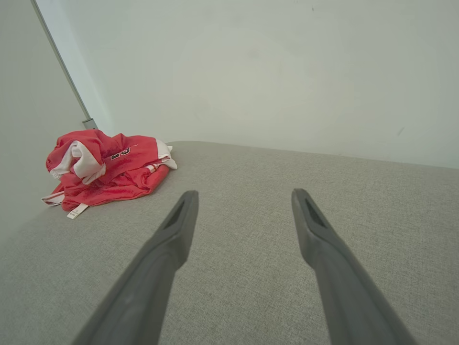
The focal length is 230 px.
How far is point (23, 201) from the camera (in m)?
0.83
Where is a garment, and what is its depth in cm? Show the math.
Pixel: (107, 168)
Opposite edges: (51, 174), (170, 152)
Apparent size = √((170 − 51)² + (174 − 152)²) = 121 px
True size ≈ 22.9 cm
Distance = focal length × true size / apparent size = 230 × 22.9 / 121 = 43.5 cm
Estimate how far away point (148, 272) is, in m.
0.07
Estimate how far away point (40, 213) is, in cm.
44.2
